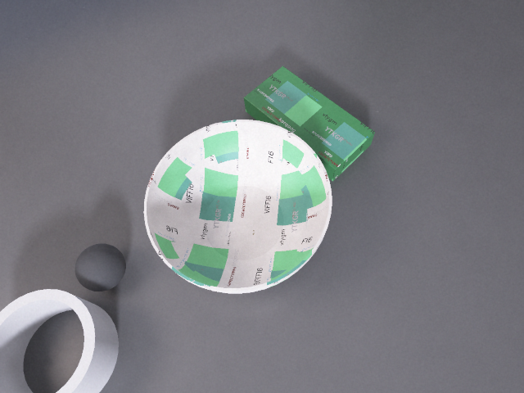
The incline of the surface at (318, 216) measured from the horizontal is 59 degrees.
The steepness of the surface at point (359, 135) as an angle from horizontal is 0 degrees.
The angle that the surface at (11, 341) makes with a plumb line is 0 degrees.
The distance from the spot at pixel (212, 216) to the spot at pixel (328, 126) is 14.9 cm.
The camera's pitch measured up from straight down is 26 degrees.
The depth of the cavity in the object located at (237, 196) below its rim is 5.6 cm.
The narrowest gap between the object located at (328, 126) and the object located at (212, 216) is 2.1 cm.
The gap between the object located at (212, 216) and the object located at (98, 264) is 4.0 cm.
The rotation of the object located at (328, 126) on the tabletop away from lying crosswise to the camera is 45 degrees.
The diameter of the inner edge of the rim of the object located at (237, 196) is 15.6 cm.
